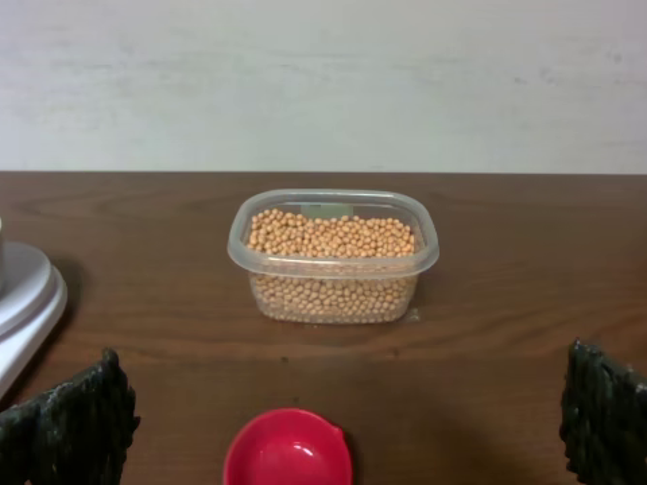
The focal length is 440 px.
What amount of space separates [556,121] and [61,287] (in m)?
0.61

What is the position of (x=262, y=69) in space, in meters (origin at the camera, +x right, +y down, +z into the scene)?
(-0.074, -0.211, 0.533)

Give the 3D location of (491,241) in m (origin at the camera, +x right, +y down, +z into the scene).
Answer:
(0.179, -0.001, 0.460)

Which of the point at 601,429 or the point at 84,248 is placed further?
the point at 84,248

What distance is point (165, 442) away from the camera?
0.26 m

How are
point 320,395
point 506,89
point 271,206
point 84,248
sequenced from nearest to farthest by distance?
point 320,395
point 271,206
point 84,248
point 506,89

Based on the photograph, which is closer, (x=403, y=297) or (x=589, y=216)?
(x=403, y=297)

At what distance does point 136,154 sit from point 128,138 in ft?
0.07

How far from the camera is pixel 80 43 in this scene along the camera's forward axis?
0.51 metres

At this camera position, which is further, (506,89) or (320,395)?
(506,89)

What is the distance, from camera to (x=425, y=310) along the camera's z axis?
1.200ft

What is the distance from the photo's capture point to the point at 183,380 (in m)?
0.30

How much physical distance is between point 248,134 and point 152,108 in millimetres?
121

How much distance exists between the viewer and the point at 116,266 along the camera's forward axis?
0.41 metres

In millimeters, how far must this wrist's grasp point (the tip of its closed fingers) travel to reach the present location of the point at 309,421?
155

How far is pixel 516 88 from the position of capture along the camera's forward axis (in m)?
0.56

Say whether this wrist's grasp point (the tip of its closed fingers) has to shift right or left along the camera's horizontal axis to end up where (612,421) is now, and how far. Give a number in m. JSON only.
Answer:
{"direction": "right", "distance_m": 0.046}

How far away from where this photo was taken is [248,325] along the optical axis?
13.72 inches

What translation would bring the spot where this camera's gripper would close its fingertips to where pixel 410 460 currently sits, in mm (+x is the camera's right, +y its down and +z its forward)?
(48, 92, 157)

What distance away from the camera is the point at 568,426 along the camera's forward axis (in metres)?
0.09

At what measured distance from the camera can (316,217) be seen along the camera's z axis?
15.33 inches

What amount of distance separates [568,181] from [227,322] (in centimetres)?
50.7

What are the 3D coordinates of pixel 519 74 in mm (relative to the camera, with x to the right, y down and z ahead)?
(251, -215, 547)

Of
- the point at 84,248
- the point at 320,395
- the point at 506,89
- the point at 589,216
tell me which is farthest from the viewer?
the point at 506,89

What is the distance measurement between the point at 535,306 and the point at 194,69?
0.46 m

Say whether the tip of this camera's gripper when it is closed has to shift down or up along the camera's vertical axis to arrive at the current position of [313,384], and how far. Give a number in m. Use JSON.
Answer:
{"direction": "down", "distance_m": 0.063}

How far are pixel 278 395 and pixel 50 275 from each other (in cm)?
20.5
